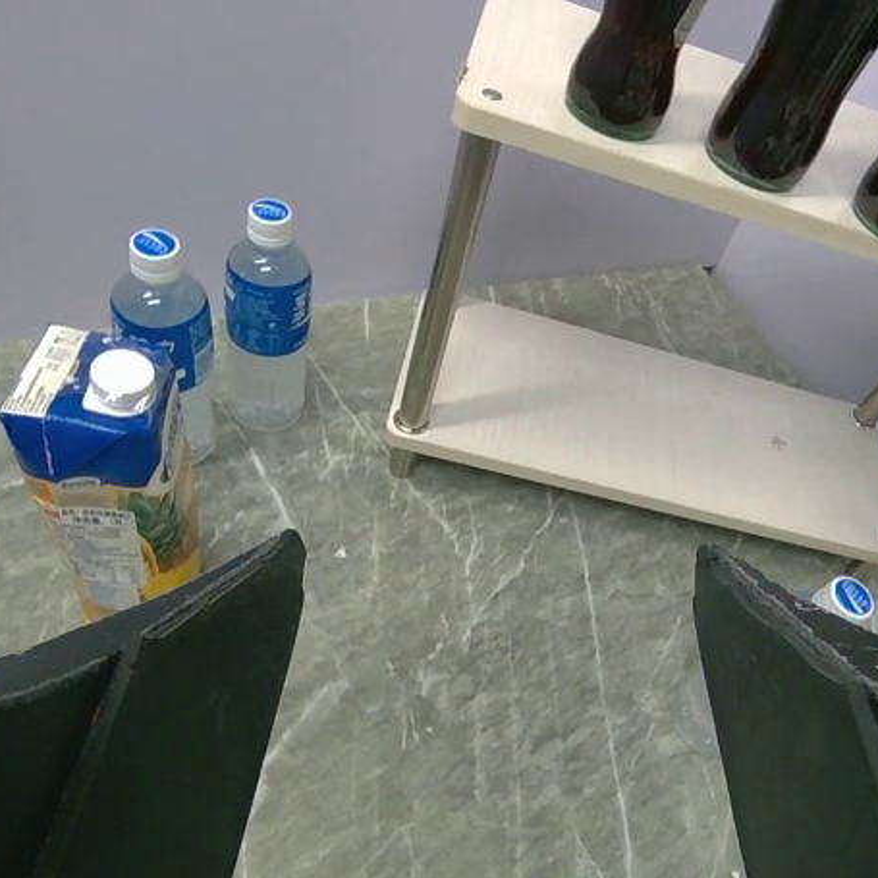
**Question:** To shove the cola bottle at (622,76) toward the middle of the image, which side of it do you press on, right or left?
**Answer:** right

**Question:** Which way should the cola bottle at (622,76) be pushed to move it toward the nearest side edge of the photo, left or right?
**Answer:** right

